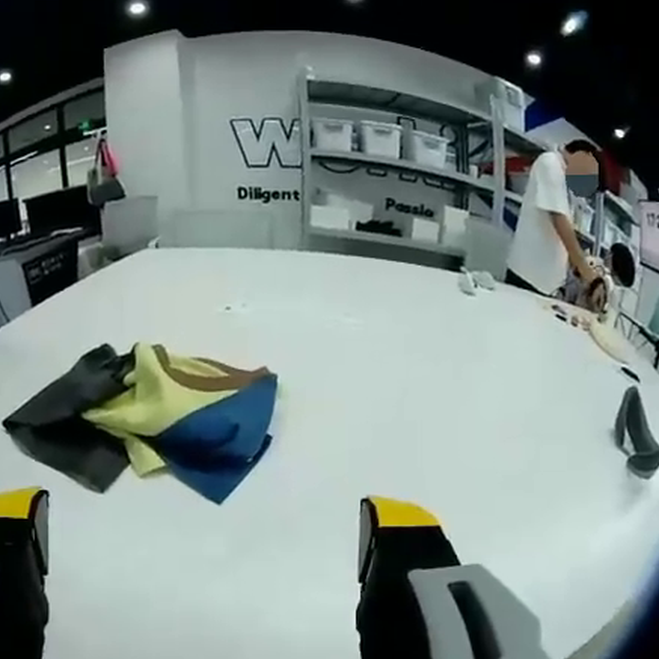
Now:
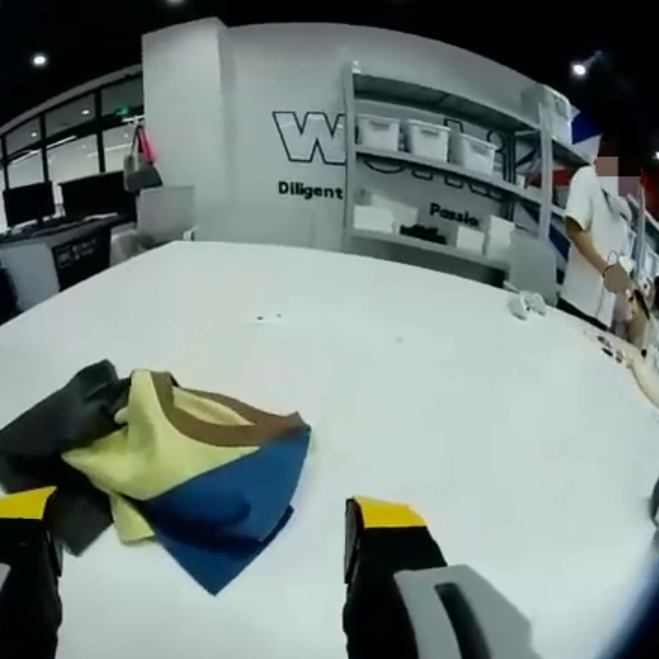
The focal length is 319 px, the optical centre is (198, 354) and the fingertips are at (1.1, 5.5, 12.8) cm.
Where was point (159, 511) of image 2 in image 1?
[167, 442]
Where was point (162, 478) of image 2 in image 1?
[168, 415]
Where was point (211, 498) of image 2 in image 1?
[208, 423]
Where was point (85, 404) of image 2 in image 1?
[97, 374]
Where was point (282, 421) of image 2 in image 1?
[253, 374]
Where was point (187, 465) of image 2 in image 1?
[186, 404]
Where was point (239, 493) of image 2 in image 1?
[229, 418]
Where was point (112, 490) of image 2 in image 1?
[128, 433]
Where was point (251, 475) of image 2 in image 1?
[235, 408]
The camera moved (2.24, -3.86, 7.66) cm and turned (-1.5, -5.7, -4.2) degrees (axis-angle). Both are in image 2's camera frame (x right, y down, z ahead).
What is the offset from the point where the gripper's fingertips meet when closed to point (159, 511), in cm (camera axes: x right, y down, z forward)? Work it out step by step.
In image 1: (167, 442)
Lens distortion: too large to triangulate
Estimated depth ≈ 19.9 cm
Right of the camera ≈ -2.7 cm
Down from the camera ≈ 10.8 cm
From the fingertips = (right, down, depth) - fingertips = (-2.7, 10.8, 19.9) - (1.1, 5.5, 12.8) = (-3.8, 5.3, 7.1) cm
Would the fingertips close on that exact spot? no
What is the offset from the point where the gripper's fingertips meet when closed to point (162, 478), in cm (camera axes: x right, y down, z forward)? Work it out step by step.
In image 1: (168, 415)
Lens distortion: too large to triangulate
Estimated depth ≈ 20.1 cm
Right of the camera ≈ -2.4 cm
Down from the camera ≈ 8.3 cm
From the fingertips = (right, down, depth) - fingertips = (-2.4, 8.3, 20.1) - (1.1, 5.5, 12.8) = (-3.5, 2.8, 7.3) cm
Would the fingertips close on that exact spot? no
